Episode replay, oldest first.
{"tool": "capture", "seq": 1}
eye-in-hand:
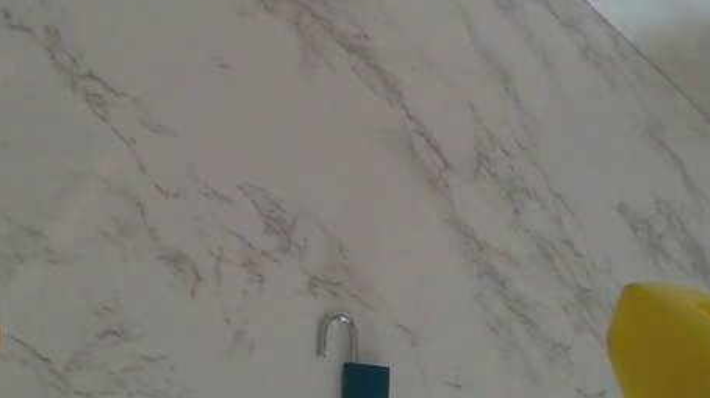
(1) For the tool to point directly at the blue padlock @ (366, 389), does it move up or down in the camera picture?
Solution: Down
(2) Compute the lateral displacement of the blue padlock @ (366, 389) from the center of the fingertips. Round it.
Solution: 3 cm right
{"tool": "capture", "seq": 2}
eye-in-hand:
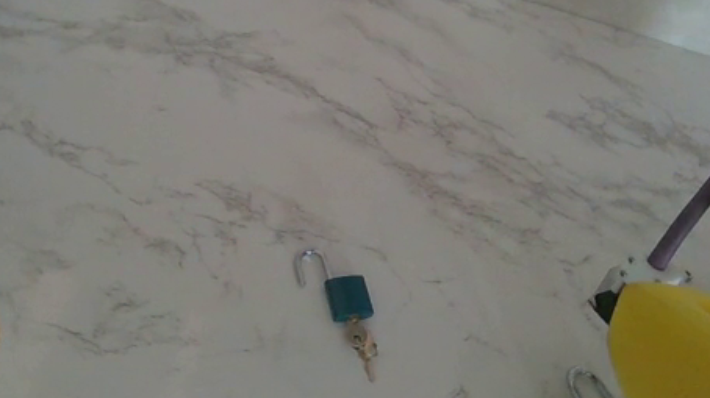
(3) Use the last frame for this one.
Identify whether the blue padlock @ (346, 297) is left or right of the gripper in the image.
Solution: Right
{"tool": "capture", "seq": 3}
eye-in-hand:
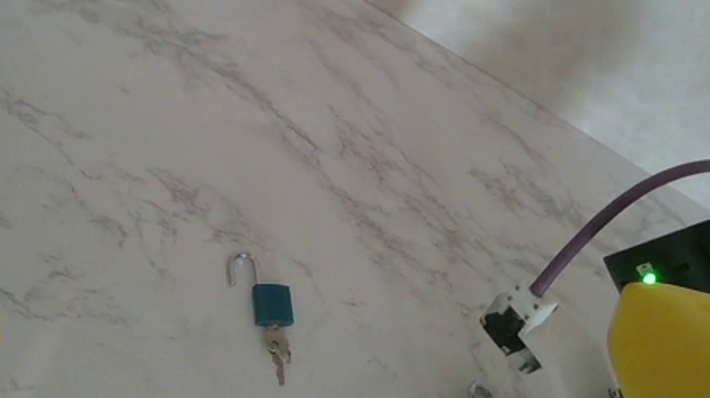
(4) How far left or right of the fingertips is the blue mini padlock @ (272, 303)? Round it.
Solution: 2 cm left
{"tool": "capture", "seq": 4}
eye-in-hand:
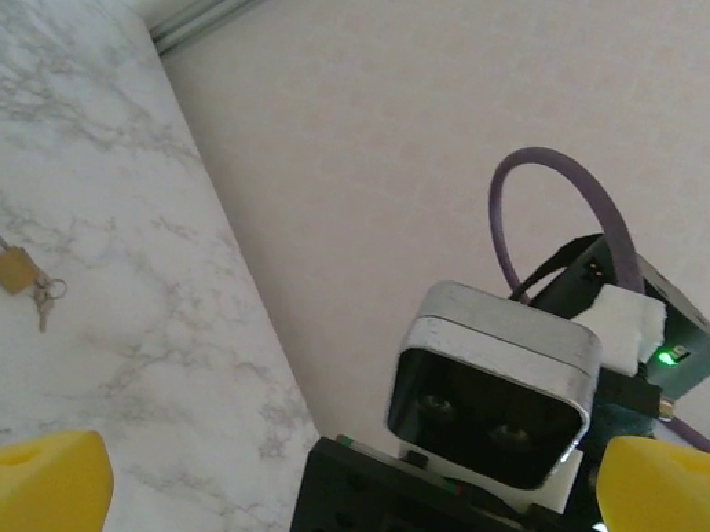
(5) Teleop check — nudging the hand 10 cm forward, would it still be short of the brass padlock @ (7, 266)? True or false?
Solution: True
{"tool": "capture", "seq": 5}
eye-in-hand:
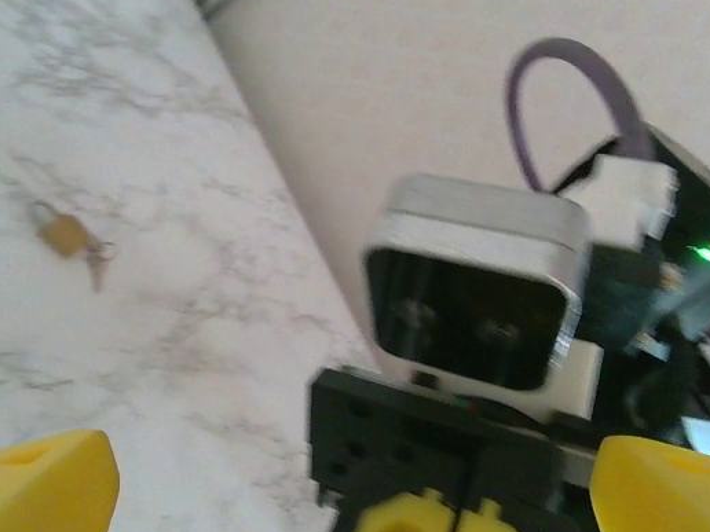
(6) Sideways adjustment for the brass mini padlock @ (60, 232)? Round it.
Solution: 20 cm left
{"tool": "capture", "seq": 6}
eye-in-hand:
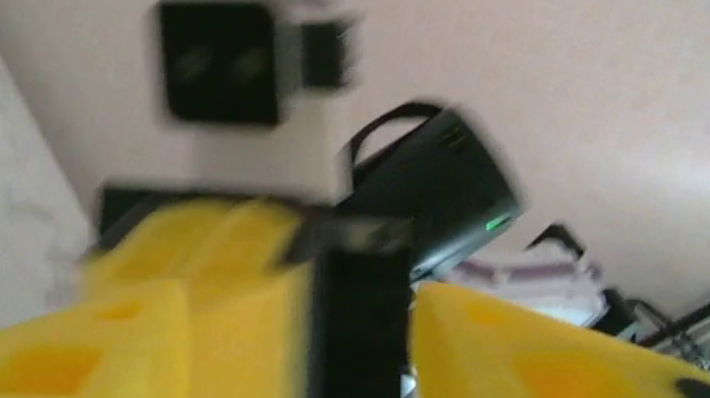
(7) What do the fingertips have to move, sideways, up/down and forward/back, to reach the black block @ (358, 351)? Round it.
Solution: 2 cm right, 7 cm down, 5 cm forward
